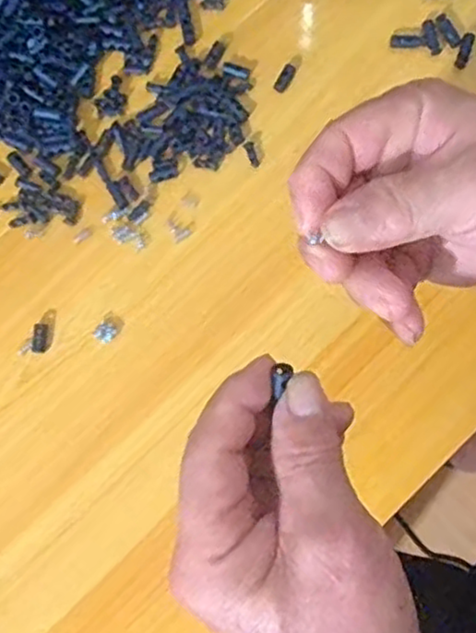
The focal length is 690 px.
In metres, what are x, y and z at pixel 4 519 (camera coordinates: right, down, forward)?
(-0.143, 0.124, 0.435)

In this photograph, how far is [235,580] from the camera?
0.736 feet

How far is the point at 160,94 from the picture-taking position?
1.499ft

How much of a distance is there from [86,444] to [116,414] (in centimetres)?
2.7

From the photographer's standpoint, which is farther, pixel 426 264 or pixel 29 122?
pixel 29 122

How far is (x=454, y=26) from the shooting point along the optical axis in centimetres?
44.6

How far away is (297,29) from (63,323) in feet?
0.81

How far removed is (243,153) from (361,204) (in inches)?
8.18

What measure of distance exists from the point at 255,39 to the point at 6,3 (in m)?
0.16

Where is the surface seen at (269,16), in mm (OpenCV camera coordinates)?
(22, -202, 465)

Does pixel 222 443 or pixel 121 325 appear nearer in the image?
pixel 222 443

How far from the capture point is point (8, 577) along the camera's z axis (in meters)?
0.43

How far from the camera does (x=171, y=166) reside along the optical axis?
1.474 ft

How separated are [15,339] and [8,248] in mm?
59

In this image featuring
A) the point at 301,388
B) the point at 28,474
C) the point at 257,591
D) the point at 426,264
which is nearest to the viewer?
the point at 257,591

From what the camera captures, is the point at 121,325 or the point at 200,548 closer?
the point at 200,548

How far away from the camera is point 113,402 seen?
0.45m

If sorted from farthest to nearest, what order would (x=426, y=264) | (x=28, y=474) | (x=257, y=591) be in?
(x=28, y=474), (x=426, y=264), (x=257, y=591)

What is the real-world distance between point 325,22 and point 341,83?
0.05 m

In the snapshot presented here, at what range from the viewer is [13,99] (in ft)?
1.50

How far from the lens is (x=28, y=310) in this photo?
451 mm

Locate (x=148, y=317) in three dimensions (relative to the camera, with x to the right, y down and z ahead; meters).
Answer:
(-0.056, 0.001, 0.445)

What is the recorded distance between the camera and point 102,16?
46.0 cm
